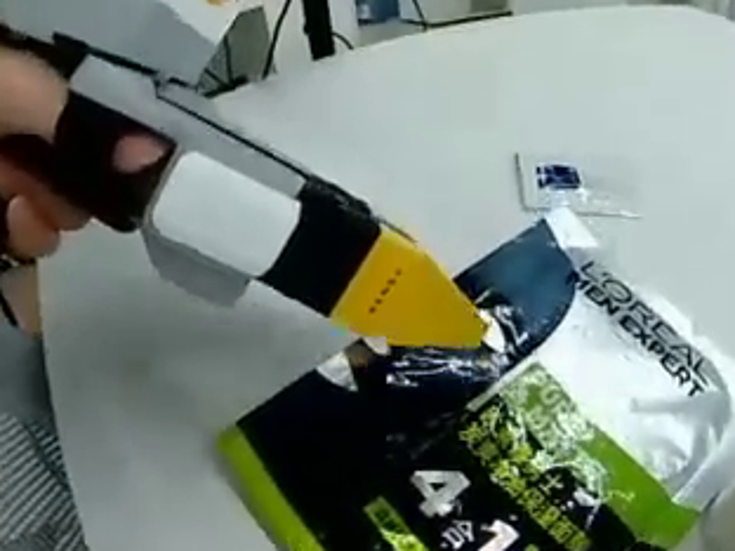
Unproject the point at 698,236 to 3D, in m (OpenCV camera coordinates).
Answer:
(0.159, -0.025, 0.204)

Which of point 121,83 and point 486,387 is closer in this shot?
point 121,83

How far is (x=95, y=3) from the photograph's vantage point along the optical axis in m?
0.091

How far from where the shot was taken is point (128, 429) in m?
0.167

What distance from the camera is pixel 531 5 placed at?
2498mm

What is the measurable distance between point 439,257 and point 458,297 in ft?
0.270

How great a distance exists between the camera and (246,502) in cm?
13.9

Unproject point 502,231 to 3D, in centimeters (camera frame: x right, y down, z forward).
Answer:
(6.1, -2.1, 22.1)

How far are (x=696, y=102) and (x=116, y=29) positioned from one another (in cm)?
42.1

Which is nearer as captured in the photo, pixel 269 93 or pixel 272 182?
pixel 272 182

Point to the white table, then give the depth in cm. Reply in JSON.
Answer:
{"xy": [707, 100], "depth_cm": 34.5}

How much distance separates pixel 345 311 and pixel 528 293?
3.07 inches

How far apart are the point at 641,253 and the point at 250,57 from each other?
1.915m

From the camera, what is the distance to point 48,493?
0.154m

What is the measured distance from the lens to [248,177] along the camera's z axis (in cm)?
10.6

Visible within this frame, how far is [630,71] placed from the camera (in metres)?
0.394

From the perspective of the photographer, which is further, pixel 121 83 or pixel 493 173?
pixel 493 173

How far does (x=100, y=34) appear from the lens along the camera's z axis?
0.096m
